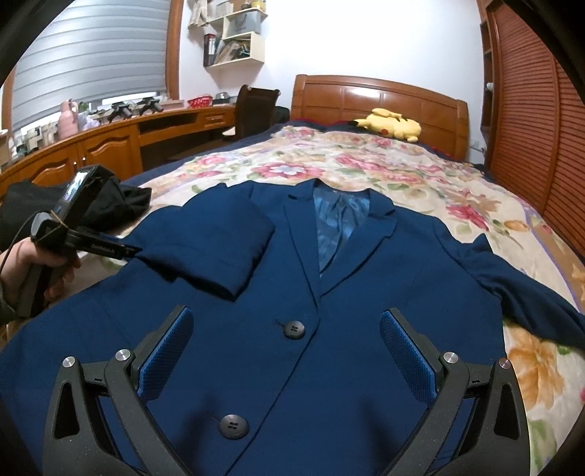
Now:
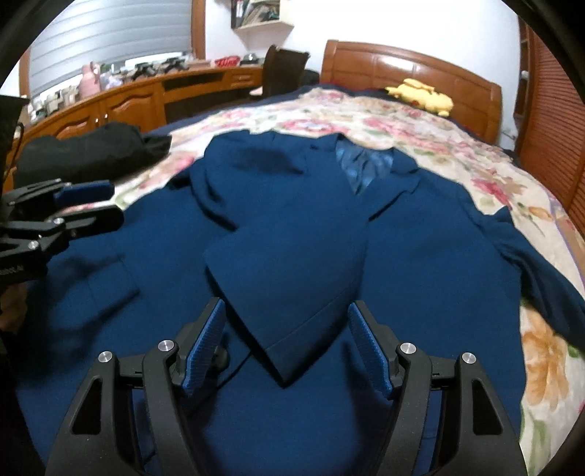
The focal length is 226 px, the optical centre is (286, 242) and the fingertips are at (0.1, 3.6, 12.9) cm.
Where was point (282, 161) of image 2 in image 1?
[262, 216]
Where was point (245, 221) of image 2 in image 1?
[228, 282]
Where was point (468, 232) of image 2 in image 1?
[448, 268]
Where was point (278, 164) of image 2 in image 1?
[258, 220]
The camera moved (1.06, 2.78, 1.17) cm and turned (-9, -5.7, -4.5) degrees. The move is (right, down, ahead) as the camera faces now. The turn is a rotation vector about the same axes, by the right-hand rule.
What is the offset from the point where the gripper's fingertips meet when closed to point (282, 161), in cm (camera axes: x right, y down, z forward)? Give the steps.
In image 1: (262, 216)
Lens distortion: too large to triangulate
Estimated depth: about 29.2 cm
Right of the camera: about -0.6 cm
Down from the camera: about -11.0 cm
Offset = (right, down, depth) - fingertips = (-0.6, -11.0, 29.2) - (0.1, 3.6, 12.9) = (-0.7, -14.6, 16.3) cm
Between the fingers? no
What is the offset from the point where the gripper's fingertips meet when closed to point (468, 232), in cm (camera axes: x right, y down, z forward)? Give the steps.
In image 1: (448, 268)
Lens distortion: too large to triangulate
Estimated depth: about 20.2 cm
Right of the camera: about 21.7 cm
Down from the camera: about -1.2 cm
Offset = (right, down, depth) - fingertips = (21.7, -1.2, 20.2) - (0.1, 3.6, 12.9) = (21.6, -4.8, 7.3) cm
Between the fingers? no
